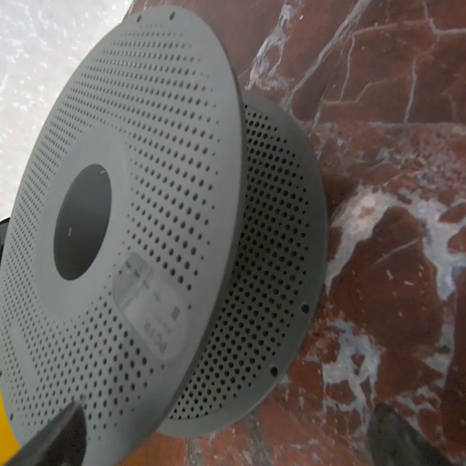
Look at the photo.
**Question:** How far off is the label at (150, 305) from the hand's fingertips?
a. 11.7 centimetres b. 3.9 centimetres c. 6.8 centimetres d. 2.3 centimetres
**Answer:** b. 3.9 centimetres

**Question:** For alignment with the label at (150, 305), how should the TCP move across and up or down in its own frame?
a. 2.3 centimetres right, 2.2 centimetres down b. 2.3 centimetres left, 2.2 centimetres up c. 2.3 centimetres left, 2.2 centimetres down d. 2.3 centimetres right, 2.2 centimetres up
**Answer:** b. 2.3 centimetres left, 2.2 centimetres up

